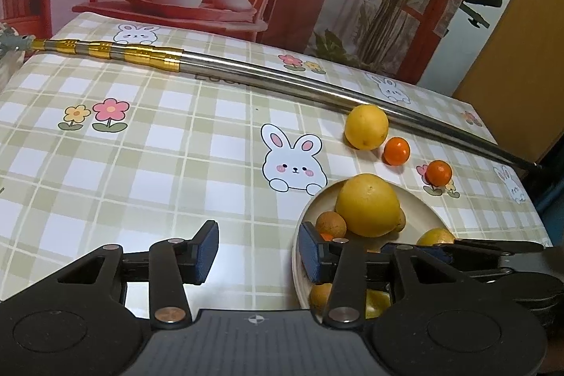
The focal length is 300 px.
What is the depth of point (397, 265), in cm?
8.0
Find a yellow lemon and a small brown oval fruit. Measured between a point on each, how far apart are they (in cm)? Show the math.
Yellow lemon: at (366, 203), depth ≈ 23.0 cm
Small brown oval fruit: at (329, 222), depth ≈ 23.5 cm
Gap across the image ≈ 3.4 cm
Depth gap = 23.5 − 23.0 = 0.5 cm
Total distance = √(gap across the image² + depth gap²) = √(3.4² + 0.5²) = 3.4 cm
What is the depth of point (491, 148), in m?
0.446
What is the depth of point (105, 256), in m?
0.081
